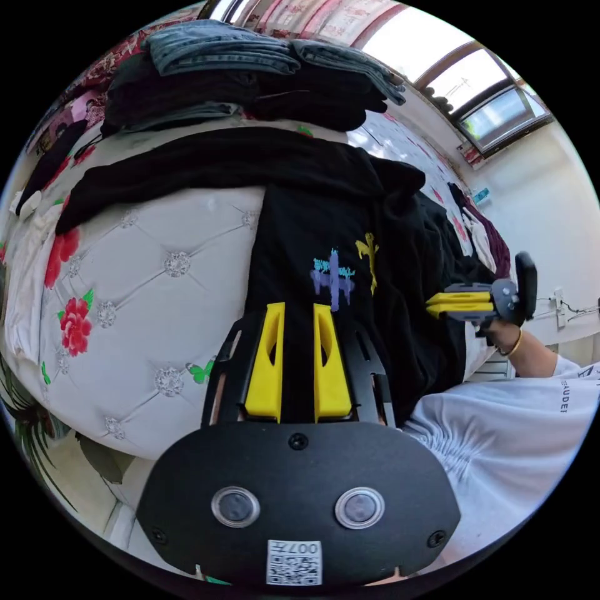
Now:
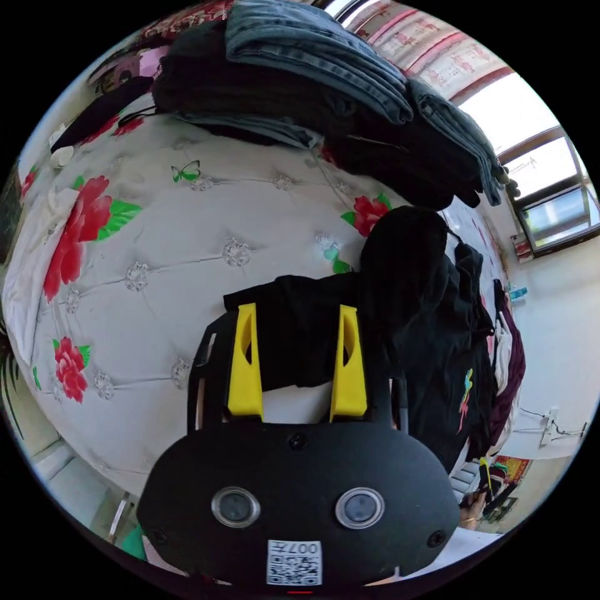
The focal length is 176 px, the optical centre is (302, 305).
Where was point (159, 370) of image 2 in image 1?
[155, 271]
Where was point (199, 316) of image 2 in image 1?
[181, 222]
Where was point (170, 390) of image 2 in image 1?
[167, 283]
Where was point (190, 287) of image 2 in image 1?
[171, 209]
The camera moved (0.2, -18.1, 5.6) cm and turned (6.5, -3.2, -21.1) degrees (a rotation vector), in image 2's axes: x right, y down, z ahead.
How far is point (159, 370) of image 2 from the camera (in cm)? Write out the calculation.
Match in image 1: (155, 271)
Lens distortion: too large to triangulate
Depth by eye ≈ 16.8 cm
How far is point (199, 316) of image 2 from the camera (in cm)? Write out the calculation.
Match in image 1: (181, 222)
Lens distortion: too large to triangulate
Depth by eye ≈ 19.8 cm
